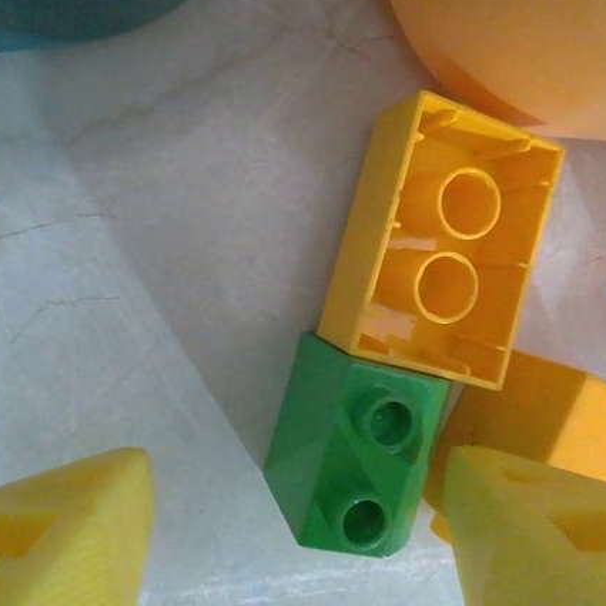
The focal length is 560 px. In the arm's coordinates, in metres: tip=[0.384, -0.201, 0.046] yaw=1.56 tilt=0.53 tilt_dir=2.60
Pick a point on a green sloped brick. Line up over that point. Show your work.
Green sloped brick: pixel (348, 456)
Going straight down, the gripper lands at: (298, 477)
Error right in the image ≈ 0.007 m
Error up in the image ≈ 0.004 m
Image right, in the arm's axes = (cos(yaw), sin(yaw)) = (cos(1.56), sin(1.56)) = (0.011, 1.000)
Image up, in the arm's axes = (-sin(yaw), cos(yaw)) = (-1.000, 0.011)
Move = error right × image right + error up × image up = 0.007 × (0.011, 1.000) + 0.004 × (-1.000, 0.011) = (-0.004, 0.007) m
Target = tip + move = (0.384, -0.201) + (-0.004, 0.007) = (0.380, -0.194) m
Length of the move = √((-0.004)² + 0.007²) = 0.008 m
Lined up before the move (within 0.02 m)? 0.008 < 0.02, so yes
